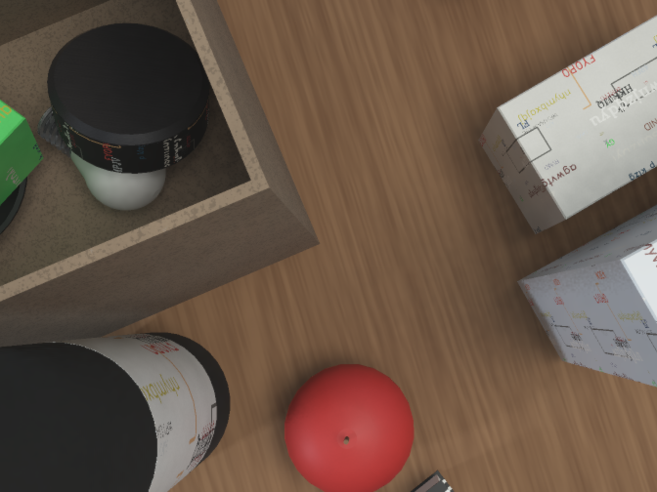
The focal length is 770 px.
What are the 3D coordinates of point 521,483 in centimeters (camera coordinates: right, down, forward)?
(11.6, 14.3, 46.0)

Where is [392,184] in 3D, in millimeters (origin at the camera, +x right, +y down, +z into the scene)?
(40, -39, 481)

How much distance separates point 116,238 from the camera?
26.4cm

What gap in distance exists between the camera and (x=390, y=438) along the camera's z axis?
408 mm

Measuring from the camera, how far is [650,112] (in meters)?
0.40

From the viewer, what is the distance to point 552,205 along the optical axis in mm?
402

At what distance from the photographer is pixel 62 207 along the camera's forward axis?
1.608 ft

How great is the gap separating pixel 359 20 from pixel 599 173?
188 millimetres

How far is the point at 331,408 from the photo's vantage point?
40.8 cm

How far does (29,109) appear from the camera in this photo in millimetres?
497

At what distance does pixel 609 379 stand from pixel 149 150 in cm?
30.0

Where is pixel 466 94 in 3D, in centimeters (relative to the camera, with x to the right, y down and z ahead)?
(8.7, -9.5, 48.2)

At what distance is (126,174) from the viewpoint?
444 millimetres

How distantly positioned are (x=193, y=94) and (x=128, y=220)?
0.10 m

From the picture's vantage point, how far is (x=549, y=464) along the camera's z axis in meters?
0.46

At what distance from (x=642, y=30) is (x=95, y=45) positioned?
295 mm
